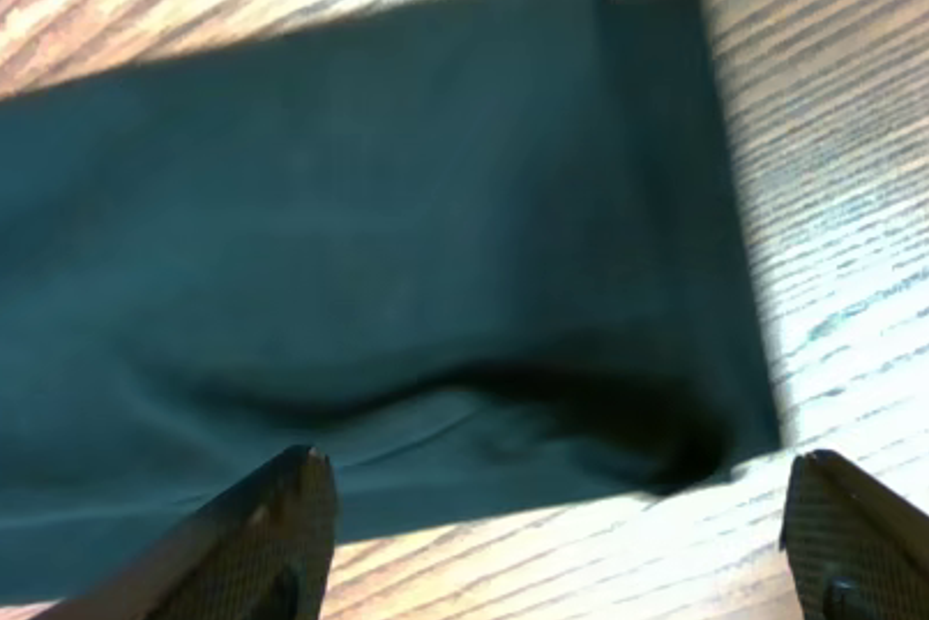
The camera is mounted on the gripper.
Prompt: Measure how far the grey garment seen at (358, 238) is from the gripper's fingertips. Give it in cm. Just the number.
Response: 11.9

